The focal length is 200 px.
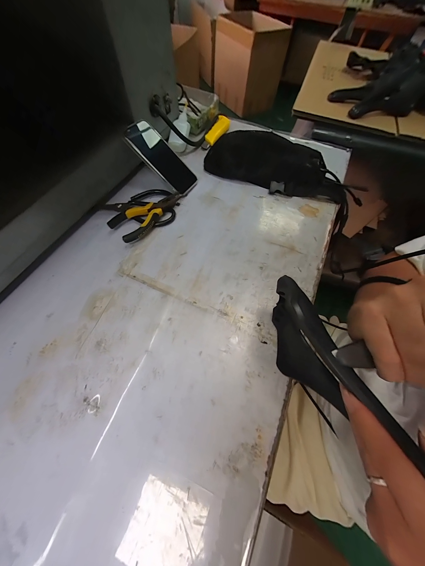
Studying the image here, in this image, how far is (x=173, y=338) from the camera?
12.21 inches

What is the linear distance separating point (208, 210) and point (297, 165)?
0.226 meters

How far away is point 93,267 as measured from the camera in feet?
1.212

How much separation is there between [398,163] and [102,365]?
937 mm

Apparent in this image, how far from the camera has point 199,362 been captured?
0.972 ft

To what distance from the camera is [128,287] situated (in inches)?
13.79

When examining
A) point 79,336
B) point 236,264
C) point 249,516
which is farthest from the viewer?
point 236,264

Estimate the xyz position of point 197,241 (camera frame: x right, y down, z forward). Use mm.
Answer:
(-29, -82, 399)

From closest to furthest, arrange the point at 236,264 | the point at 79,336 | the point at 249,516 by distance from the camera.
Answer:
the point at 249,516 < the point at 79,336 < the point at 236,264

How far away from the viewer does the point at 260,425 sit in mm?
263

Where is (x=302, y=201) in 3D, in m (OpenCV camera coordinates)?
(0.209, -0.189, 0.463)

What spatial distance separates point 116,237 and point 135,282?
0.118 metres

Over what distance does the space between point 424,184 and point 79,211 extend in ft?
3.192

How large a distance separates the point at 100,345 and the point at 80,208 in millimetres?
288

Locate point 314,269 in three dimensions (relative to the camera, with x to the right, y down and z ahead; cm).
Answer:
(19.1, -2.5, 37.3)

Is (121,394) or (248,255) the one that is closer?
(121,394)

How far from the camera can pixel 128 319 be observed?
1.059ft

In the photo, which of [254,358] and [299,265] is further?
[299,265]

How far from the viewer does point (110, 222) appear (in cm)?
39.2

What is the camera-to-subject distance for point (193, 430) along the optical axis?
0.853ft

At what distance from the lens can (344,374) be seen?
0.593ft

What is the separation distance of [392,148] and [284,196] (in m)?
0.440

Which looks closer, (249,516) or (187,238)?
(249,516)
